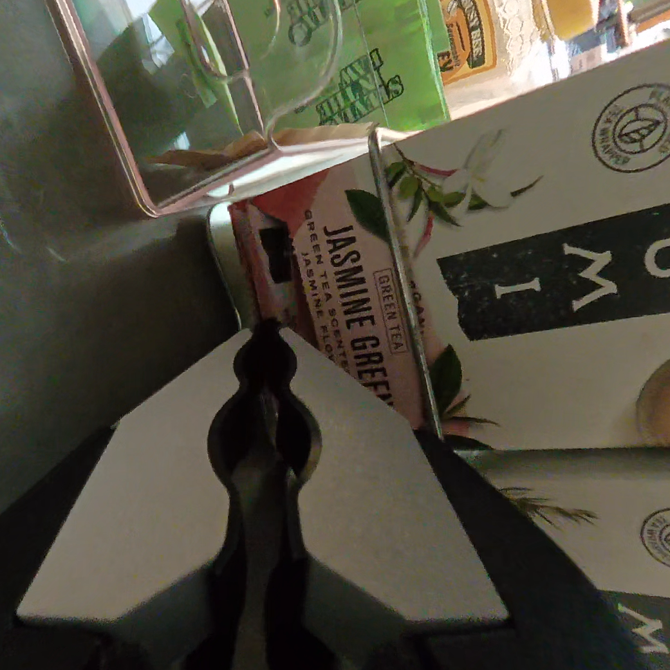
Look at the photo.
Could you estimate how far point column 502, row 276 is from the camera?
approx. 0.13 m

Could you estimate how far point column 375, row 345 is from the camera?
approx. 0.15 m

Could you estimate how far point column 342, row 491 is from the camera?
approx. 0.08 m

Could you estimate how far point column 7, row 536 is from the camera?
approx. 0.07 m

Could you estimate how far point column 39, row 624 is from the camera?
approx. 0.06 m

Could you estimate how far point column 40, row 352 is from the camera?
approx. 0.12 m

